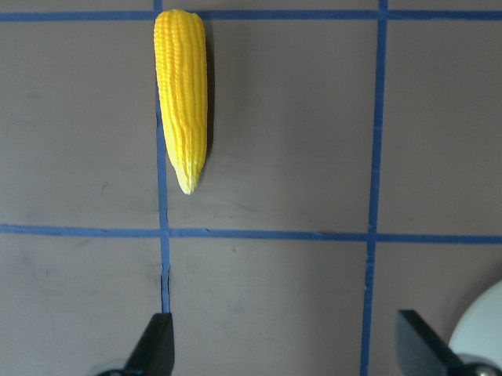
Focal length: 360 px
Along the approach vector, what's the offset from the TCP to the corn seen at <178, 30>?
Approximately 20.9 centimeters.
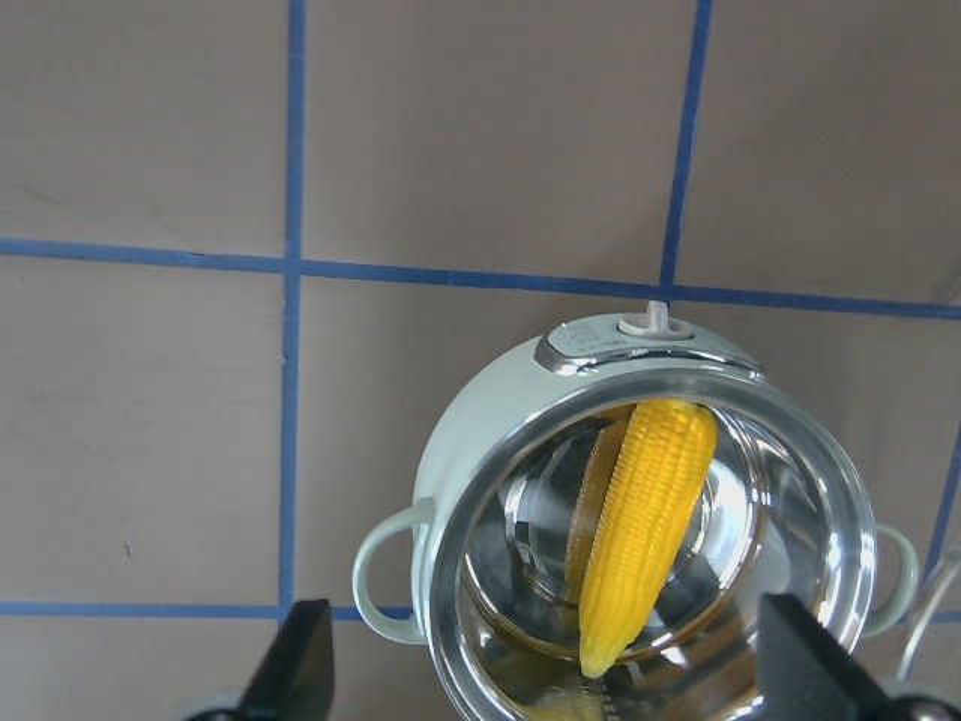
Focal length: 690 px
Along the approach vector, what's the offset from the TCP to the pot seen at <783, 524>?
Approximately 24.0 centimeters.
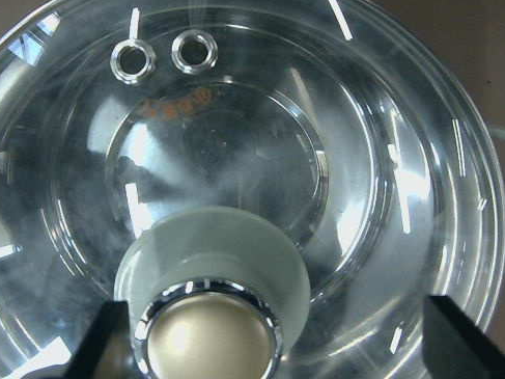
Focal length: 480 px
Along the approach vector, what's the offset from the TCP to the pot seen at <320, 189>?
Approximately 8.8 centimeters.
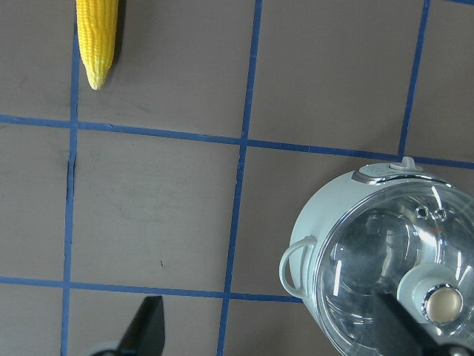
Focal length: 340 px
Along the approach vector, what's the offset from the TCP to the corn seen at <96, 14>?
Approximately 28.7 centimeters.
